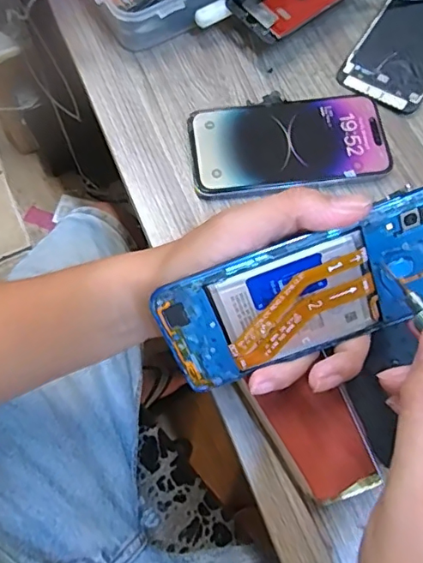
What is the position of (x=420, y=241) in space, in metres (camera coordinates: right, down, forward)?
(0.104, -0.021, 0.263)

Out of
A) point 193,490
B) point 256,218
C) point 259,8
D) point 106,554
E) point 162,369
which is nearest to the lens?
point 256,218

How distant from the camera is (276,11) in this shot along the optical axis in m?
0.428

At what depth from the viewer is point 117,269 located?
30.6 cm

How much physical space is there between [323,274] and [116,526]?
0.344 meters

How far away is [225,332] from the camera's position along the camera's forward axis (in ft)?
0.909

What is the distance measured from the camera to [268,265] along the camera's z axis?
0.845 feet

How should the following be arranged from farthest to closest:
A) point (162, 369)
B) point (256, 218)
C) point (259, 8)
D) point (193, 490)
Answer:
point (162, 369)
point (193, 490)
point (259, 8)
point (256, 218)

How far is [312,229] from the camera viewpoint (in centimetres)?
25.0

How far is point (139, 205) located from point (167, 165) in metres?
0.041

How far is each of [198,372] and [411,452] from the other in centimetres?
12.1

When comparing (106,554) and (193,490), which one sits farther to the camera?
(193,490)

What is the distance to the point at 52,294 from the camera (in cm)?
32.6

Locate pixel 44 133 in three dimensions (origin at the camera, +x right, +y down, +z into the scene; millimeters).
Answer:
(-403, -358, 1208)

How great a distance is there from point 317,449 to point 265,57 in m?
0.331

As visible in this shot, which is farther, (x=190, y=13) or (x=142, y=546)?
(x=142, y=546)

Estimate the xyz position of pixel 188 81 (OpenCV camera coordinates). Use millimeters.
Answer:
(-21, -177, 444)

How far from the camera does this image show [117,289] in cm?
30.4

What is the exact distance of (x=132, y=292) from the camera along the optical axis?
302 mm

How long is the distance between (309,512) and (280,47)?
0.375 m

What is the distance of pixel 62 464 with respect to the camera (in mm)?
487

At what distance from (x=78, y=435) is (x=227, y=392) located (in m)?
0.208

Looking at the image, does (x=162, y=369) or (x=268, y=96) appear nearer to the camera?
(x=268, y=96)
